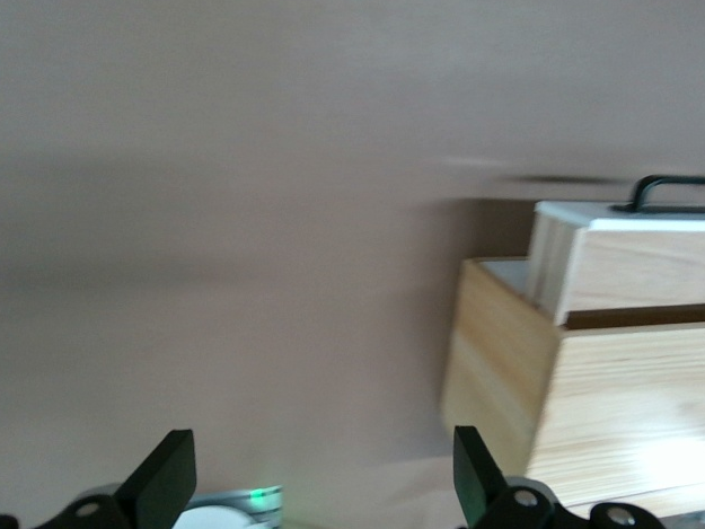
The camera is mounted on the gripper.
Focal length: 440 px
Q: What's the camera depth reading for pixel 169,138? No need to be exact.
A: 44 cm
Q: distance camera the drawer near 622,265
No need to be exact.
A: 43 cm
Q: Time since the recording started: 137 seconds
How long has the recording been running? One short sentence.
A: The recording has been running for 137 seconds.
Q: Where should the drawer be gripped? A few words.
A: By its black handle
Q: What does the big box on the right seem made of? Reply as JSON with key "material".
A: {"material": "wood"}
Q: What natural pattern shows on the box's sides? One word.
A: Grain
